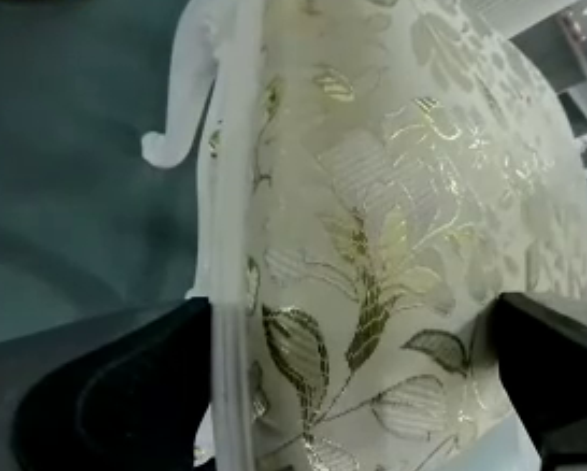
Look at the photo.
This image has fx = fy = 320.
Give me the direct distance from the point at <65, 22> to the point at <127, 125>. [cm] -> Around 19.5 cm, point to point.
Is the point at <226, 196> more distant from the camera than 7 cm? -> Yes
What depth does the camera see the point at <123, 95> at in cm? -> Maybe 41.4 cm.
Give me the direct distance from the point at <123, 95> to the point at <388, 89>. [cm] -> It's about 43.9 cm.
What's the depth of the point at <127, 125> in this frame in cm? -> It's roughly 41.3 cm from the lens.
Say how much deeper the point at <65, 22> sits than the point at <388, 89>. [cm] -> The point at <65, 22> is farther by 27.5 cm.
depth of the point at <321, 278>
[cm] -> About 8.6 cm from the camera.
How far from the camera would you say the point at <287, 364> is in cm? -> Roughly 8.2 cm from the viewpoint.
